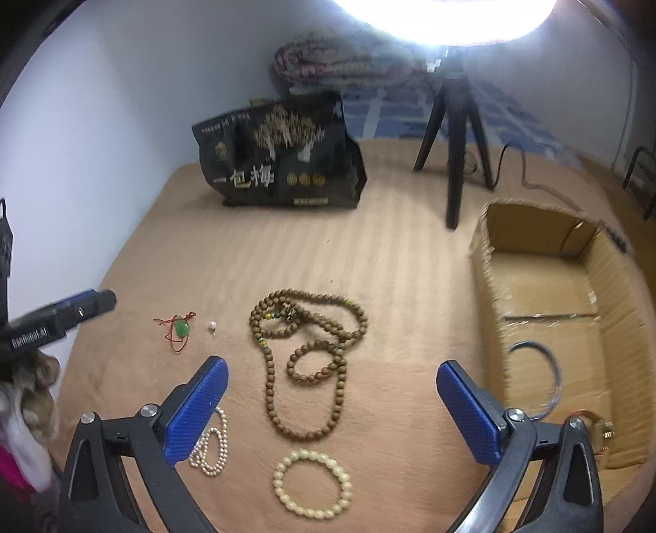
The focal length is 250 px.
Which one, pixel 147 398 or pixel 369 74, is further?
pixel 369 74

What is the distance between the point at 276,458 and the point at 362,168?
0.336 metres

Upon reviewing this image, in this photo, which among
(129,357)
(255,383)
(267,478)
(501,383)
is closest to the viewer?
(501,383)

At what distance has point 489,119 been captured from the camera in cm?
47.2

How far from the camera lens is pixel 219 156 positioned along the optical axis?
12.05 inches

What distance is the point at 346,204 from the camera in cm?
30.5

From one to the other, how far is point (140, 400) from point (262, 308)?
193 millimetres

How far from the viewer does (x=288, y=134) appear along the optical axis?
0.255m

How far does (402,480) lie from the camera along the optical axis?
0.447ft

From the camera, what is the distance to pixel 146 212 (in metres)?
0.457

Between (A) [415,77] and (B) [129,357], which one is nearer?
(B) [129,357]

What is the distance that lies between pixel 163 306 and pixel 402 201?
13.32 inches

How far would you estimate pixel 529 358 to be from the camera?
15.5 cm

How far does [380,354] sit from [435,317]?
0.058 m

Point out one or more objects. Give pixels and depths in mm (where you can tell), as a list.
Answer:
- pale bead bracelet (314, 484)
- thin blue bangle (554, 368)
- tan blanket (410, 263): 244 mm
- cardboard box (541, 230): 185 mm
- long brown bead necklace (306, 357)

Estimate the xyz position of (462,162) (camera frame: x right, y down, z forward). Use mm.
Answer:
(144, -133, 224)

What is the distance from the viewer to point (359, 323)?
0.716 ft

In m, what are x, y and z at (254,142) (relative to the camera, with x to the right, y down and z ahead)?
(-0.097, -0.183, 0.278)
